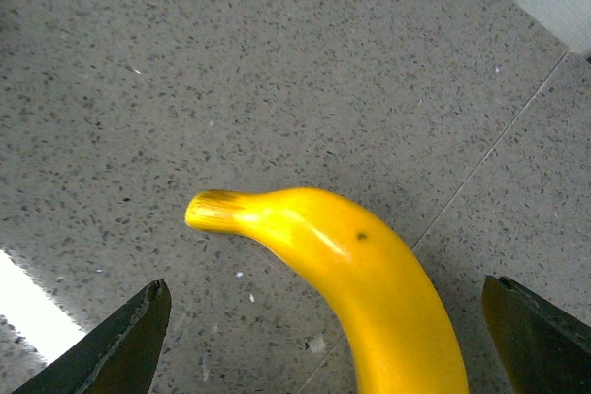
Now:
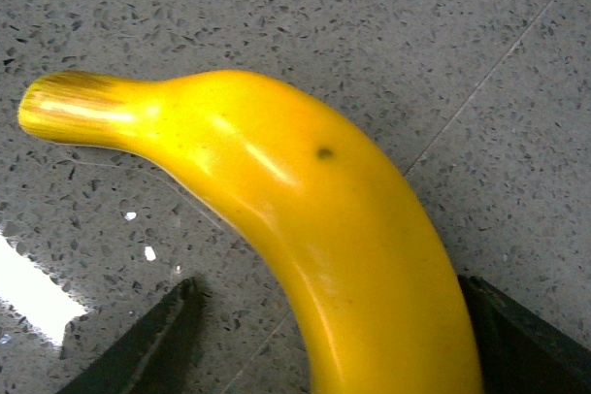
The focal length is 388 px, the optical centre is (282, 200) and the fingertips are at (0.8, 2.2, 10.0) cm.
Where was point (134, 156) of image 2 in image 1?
[241, 237]
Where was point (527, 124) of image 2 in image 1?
[503, 206]
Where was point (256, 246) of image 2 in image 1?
[321, 291]
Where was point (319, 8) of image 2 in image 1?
[352, 137]
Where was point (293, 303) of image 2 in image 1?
[343, 325]
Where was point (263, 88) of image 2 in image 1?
[322, 199]
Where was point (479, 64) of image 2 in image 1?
[464, 166]
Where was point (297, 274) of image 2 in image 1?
[346, 306]
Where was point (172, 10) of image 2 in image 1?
[262, 145]
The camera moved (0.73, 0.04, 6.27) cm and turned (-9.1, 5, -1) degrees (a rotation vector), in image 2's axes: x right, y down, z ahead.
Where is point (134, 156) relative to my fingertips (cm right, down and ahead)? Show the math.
Match in image 1: (241, 237)
Lens distortion: small
Without the rotation = (241, 237) rotated by (9.1, -5, 1) degrees = (206, 174)
Parallax in x = 206 − 134 = 72 px
Pixels from centre = 206 − 282 = -76 px
Depth = (focal length × move right − pixels from centre × move ahead) / parallax = (388 × 0.73 − (-76) × 6.27) / 72 = (283.24 − (-476.52)) / 72 = 759.76 / 72 = 10.6 cm
Right of the camera = (x − centre x) × depth / focal length = (134 − 282) × 10.6 / 388 = -4.0 cm
Down from the camera = (y − centre y) × depth / focal length = (156 − 200) × 10.6 / 388 = -1.2 cm
From the fingertips = (right, down, depth) − fingertips = (-4.0, -1.2, 10.6) − (0.8, 2.2, 10.0) = (-4.8, -3.4, 0.6) cm
Between the fingers? no
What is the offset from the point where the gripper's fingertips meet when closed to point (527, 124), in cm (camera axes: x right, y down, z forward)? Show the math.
Match in image 1: (503, 206)
Lens distortion: small
Without the rotation = (503, 206) rotated by (9.1, -5, 1) degrees = (462, 149)
Parallax in x = 462 − 527 = -65 px
Pixels from centre = 462 − 282 = 180 px
Depth = (focal length × move right − pixels from centre × move ahead) / parallax = (388 × 0.73 − 180 × 6.27) / (-65) = (283.24 − 1128.6) / (-65) = -845.36 / (-65) = 13.0 cm
Right of the camera = (x − centre x) × depth / focal length = (527 − 282) × 13.0 / 388 = 8.2 cm
Down from the camera = (y − centre y) × depth / focal length = (124 − 200) × 13.0 / 388 = -2.5 cm
From the fingertips = (right, down, depth) − fingertips = (8.2, -2.5, 13.0) − (0.8, 2.2, 10.0) = (7.4, -4.7, 3.0) cm
Between the fingers? no
